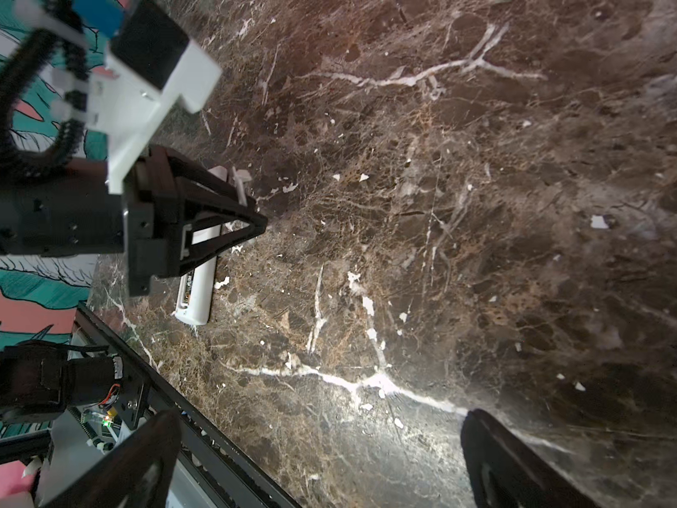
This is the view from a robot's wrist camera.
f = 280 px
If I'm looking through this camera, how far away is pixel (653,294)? 14.3 centimetres
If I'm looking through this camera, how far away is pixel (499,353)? 17.0 centimetres
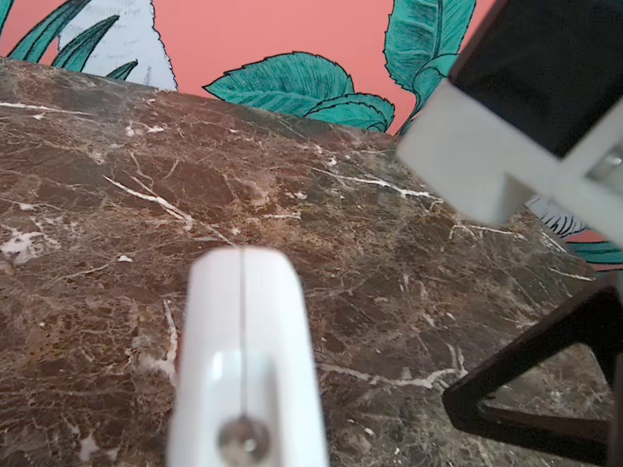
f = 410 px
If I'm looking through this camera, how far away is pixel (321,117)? 66.2 centimetres
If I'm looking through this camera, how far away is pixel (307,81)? 61.0 centimetres
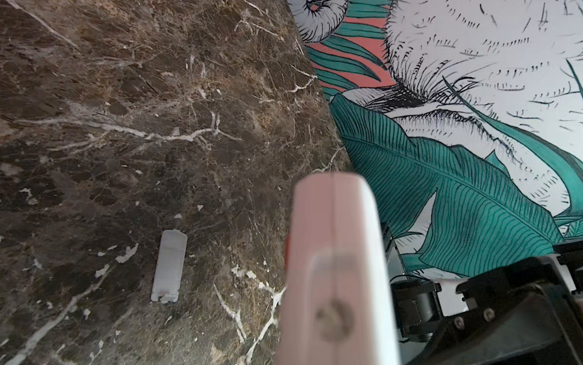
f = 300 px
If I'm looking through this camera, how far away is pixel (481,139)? 63.7 centimetres
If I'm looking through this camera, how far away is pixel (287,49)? 63.5 centimetres
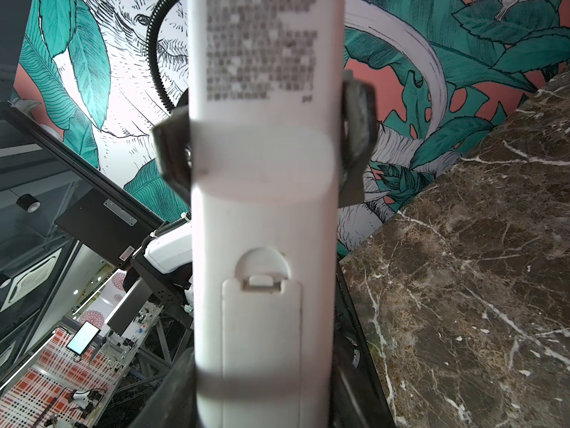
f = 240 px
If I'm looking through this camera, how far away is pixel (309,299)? 7.3 centimetres
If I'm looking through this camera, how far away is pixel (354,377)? 7.4 centimetres
